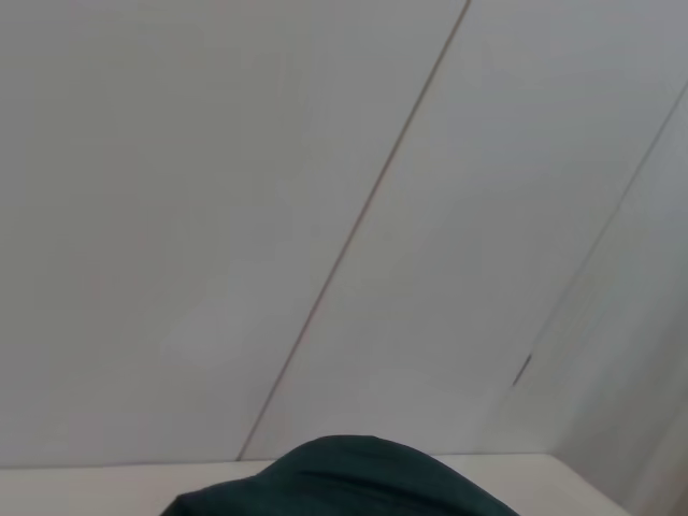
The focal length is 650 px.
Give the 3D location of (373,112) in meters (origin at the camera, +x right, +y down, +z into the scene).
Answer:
(0.027, -0.110, 0.482)

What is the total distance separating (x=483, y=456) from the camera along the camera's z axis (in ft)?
2.804

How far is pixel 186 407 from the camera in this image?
0.499 meters

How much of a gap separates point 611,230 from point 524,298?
0.151 m

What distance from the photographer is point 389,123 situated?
1.627 ft

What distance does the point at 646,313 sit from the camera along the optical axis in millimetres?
968

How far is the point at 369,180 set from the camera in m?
0.509

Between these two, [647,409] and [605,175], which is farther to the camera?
[647,409]

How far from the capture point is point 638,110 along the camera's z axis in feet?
2.306

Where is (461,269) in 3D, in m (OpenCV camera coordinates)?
(0.121, 0.008, 0.636)

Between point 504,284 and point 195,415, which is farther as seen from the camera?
point 504,284

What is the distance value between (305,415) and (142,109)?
12.74 inches

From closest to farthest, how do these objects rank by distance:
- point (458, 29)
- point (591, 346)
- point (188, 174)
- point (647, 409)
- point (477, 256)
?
1. point (188, 174)
2. point (458, 29)
3. point (477, 256)
4. point (591, 346)
5. point (647, 409)

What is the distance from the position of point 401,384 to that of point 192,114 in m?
0.374

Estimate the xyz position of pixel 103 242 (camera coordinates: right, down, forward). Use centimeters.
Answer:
(-14.1, -1.2, 39.8)

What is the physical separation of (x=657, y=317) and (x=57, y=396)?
882mm

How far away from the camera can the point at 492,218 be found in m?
0.630

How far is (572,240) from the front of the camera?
742 mm

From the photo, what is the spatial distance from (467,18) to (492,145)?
12.3cm

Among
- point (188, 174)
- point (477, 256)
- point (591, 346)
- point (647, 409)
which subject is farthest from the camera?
point (647, 409)

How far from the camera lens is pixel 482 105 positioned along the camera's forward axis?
55.0 centimetres

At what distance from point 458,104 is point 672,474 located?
1.298 meters

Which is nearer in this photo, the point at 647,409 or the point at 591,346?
the point at 591,346
